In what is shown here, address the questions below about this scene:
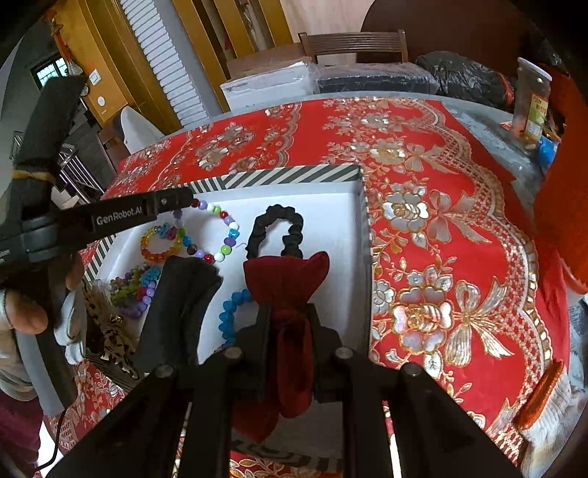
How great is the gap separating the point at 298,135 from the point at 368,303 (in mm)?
291

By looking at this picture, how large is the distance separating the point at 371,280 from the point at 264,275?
0.063 metres

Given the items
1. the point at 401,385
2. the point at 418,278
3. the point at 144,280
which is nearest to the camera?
the point at 401,385

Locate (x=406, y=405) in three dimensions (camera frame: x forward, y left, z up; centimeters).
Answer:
(5.2, -4.0, -5.0)

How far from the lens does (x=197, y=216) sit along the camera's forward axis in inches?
10.13

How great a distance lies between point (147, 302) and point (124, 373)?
0.276ft

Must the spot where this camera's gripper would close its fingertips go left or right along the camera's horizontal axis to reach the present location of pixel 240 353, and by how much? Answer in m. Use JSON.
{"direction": "left", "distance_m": 0.017}

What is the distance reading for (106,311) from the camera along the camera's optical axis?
18.4cm

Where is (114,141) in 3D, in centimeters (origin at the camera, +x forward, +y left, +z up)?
(92.8, 100.4, 65.2)

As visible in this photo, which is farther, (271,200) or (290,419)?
(271,200)

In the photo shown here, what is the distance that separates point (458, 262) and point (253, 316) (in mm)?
175

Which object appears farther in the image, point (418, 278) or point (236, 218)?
point (236, 218)

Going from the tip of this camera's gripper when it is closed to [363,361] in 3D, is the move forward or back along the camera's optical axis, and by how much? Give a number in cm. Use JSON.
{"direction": "back", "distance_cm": 5.8}

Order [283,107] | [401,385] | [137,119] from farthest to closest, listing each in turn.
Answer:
[137,119] → [283,107] → [401,385]

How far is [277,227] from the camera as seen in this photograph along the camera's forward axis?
0.699 ft

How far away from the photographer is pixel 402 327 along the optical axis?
0.135 meters

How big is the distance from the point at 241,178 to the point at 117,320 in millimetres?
207

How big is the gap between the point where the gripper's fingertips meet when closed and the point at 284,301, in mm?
10

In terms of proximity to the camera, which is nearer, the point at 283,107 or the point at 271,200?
the point at 271,200

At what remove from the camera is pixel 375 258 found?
0.565ft

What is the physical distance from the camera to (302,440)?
107mm

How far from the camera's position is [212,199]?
25.8 centimetres

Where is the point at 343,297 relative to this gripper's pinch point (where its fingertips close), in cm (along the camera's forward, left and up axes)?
(3.0, -4.3, 0.3)

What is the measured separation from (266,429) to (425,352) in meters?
0.112

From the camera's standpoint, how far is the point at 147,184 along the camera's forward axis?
38.4 centimetres

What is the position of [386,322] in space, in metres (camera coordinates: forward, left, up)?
(0.142, -0.072, -0.050)

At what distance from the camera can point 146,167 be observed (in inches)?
17.63
